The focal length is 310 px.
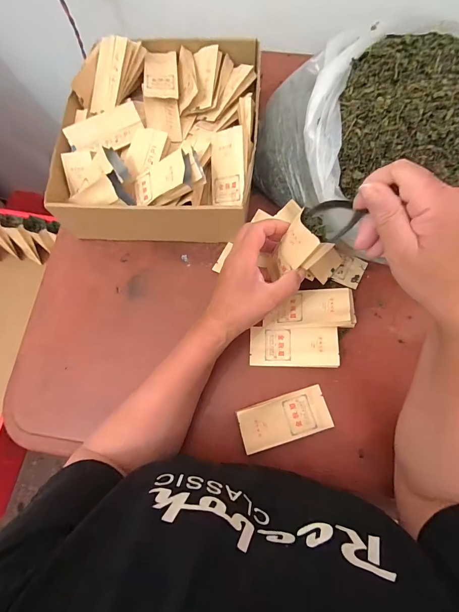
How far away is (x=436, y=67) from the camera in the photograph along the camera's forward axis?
334 mm

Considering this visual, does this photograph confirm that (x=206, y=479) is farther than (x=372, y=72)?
No

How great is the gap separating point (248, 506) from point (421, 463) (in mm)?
171

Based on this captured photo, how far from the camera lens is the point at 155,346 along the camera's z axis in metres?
0.438

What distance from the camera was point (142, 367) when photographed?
1.421ft

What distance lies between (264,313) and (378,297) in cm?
18.1

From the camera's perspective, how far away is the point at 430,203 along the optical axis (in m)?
0.210

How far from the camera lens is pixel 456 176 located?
1.128ft

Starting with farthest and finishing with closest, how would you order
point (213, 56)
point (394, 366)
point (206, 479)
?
point (213, 56), point (394, 366), point (206, 479)

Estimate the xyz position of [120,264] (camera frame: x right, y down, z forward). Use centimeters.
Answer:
(-16.2, -6.2, 46.5)

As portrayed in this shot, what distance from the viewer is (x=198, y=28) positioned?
0.674m

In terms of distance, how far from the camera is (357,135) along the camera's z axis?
1.156 feet

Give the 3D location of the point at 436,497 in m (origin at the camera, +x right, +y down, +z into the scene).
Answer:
(0.190, 0.177, 0.286)

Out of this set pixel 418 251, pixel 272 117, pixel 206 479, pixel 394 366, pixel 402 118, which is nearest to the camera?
pixel 418 251

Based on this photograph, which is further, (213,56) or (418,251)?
(213,56)

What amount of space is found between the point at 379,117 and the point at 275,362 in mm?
306

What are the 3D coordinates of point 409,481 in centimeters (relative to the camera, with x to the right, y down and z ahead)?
(17.8, 17.3, 30.6)

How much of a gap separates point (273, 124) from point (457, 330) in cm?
35.6

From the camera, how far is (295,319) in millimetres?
403

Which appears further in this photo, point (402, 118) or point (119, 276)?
point (119, 276)

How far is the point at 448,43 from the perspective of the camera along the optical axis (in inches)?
13.45

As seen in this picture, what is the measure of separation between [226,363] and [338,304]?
16.0cm

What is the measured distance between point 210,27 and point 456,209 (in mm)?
746
